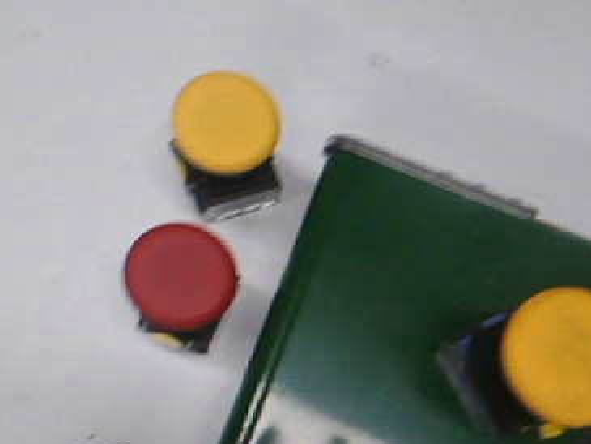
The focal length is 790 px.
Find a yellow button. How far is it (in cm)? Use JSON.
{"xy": [225, 114], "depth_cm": 28.2}
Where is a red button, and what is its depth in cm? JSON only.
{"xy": [178, 268], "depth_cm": 27.0}
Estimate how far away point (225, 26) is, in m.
0.37
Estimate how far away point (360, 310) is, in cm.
28.1
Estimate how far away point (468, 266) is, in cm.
28.9
